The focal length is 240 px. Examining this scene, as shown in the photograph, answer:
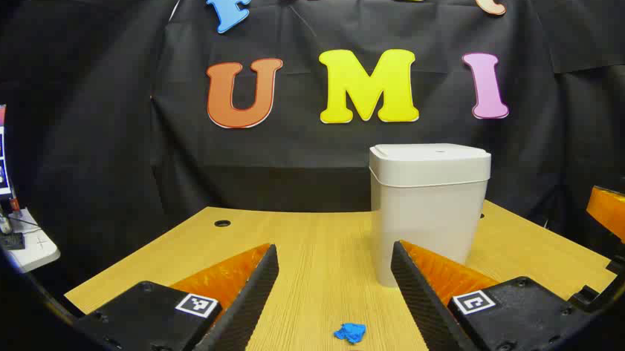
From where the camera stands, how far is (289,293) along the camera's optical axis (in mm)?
382

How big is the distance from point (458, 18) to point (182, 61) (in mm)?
1080

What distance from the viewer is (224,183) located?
781mm

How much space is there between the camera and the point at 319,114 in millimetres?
726

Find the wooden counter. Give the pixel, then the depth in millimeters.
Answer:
(311, 254), 517 millimeters

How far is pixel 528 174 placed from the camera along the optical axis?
0.61 m

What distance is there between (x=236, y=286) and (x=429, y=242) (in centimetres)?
30.5

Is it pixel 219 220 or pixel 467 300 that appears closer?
pixel 467 300

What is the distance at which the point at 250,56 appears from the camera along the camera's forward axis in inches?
28.15

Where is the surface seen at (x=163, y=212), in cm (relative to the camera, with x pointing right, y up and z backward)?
(-56.6, -17.7, -76.9)

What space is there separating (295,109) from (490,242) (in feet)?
2.34

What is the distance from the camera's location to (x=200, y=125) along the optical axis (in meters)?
0.74

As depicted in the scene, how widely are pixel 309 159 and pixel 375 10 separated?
681mm

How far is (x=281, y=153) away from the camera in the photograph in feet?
2.46

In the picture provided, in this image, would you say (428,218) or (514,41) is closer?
(428,218)

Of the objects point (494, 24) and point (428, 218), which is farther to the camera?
point (494, 24)

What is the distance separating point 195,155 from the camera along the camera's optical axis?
2.474 ft

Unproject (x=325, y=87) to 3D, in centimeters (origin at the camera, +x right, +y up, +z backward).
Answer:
(3.9, 32.1, -71.3)
